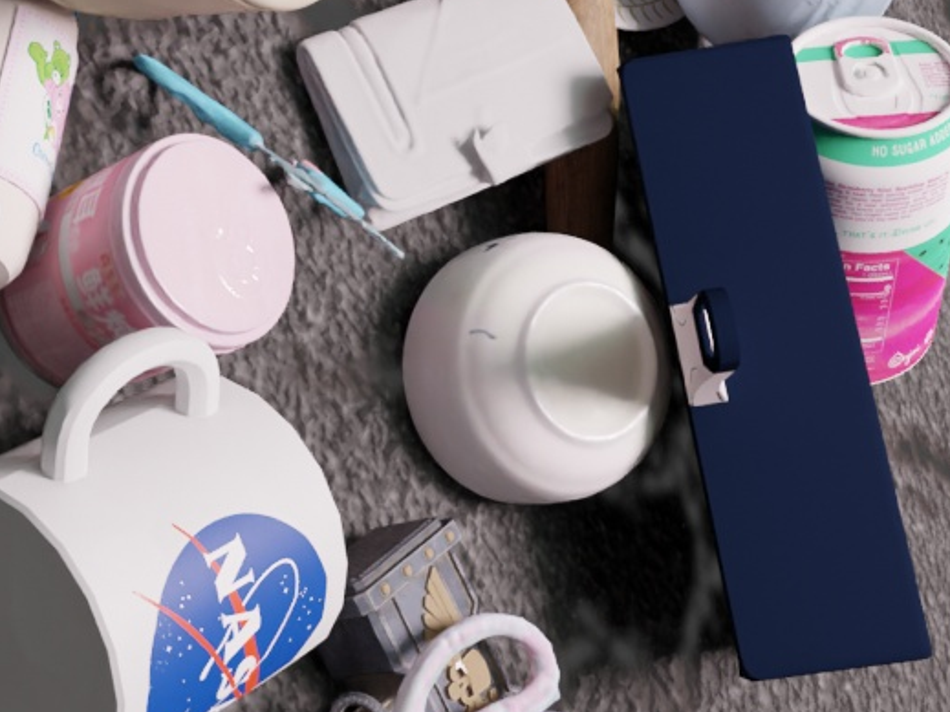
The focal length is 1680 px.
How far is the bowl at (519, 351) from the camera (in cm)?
63.8
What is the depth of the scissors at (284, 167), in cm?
57.6
